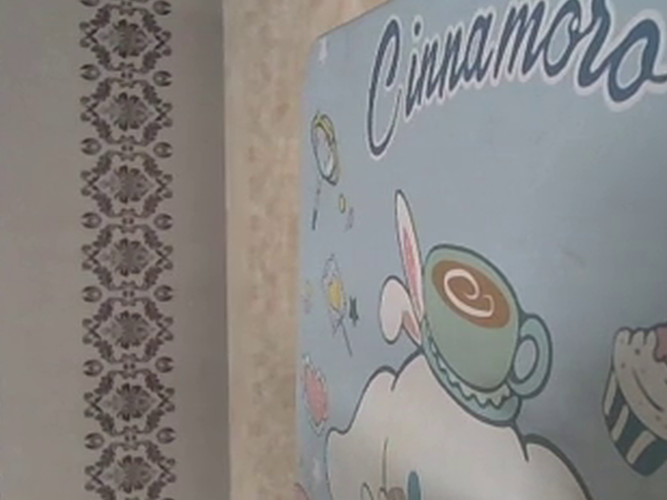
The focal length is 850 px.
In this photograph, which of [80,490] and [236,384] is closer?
[236,384]

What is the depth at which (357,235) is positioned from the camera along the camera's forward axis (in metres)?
0.161

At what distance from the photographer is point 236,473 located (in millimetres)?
653

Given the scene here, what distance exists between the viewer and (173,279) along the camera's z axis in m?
0.730

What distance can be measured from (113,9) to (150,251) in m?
0.198

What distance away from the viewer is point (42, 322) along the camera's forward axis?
70.1 centimetres

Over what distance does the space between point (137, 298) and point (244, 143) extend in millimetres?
183

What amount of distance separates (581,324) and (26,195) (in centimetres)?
66.4

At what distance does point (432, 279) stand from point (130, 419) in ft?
2.049

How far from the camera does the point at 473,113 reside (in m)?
0.120

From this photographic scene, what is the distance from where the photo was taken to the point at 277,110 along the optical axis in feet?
1.740

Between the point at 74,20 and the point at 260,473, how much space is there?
39.3 centimetres

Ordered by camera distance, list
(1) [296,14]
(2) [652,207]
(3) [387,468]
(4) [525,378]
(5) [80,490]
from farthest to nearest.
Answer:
(5) [80,490]
(1) [296,14]
(3) [387,468]
(4) [525,378]
(2) [652,207]

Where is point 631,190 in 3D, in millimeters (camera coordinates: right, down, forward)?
(32, -6, 87)

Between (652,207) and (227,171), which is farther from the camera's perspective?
(227,171)

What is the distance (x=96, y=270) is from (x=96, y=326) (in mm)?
45

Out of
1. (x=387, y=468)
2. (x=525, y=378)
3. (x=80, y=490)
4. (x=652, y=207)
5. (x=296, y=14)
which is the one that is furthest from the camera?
(x=80, y=490)

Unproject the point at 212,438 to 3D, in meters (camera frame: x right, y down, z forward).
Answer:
(-0.100, 0.160, 0.730)

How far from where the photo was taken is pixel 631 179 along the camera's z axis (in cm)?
8.7

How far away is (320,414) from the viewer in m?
0.178

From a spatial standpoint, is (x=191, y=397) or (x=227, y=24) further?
(x=191, y=397)

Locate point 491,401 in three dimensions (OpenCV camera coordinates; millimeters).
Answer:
(22, 21, 114)

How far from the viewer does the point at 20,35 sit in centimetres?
70.6
